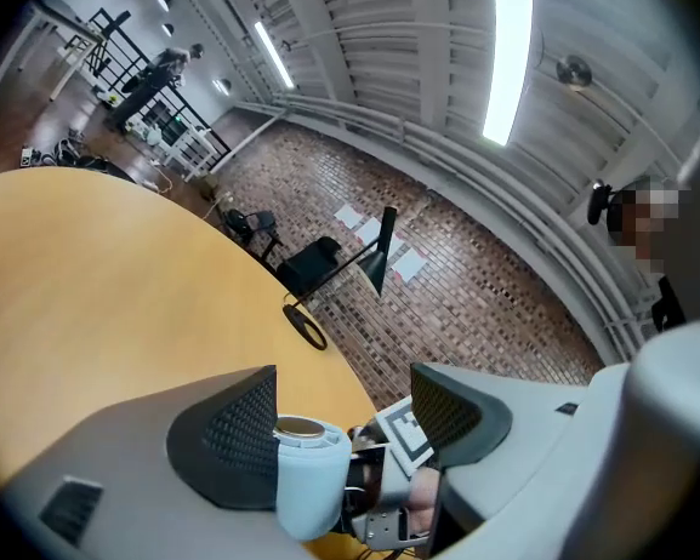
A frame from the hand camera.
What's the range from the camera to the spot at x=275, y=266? Somewhere near 2.082 metres.
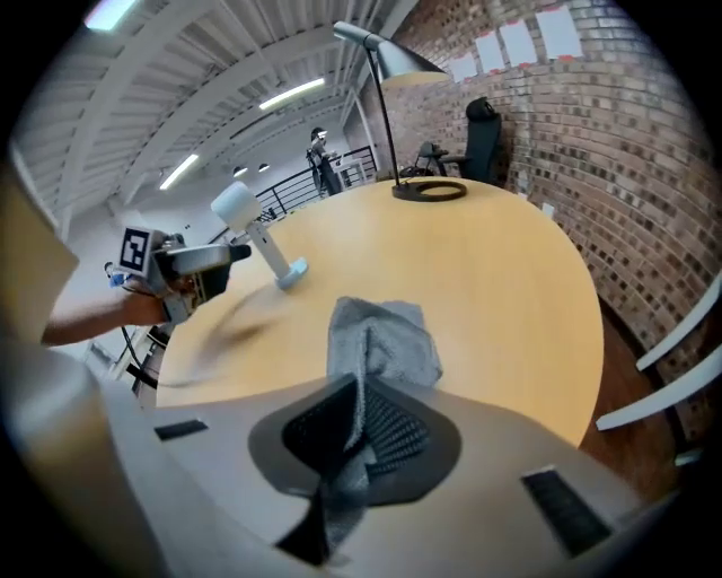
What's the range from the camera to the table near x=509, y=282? Somewhere near 0.146 metres.
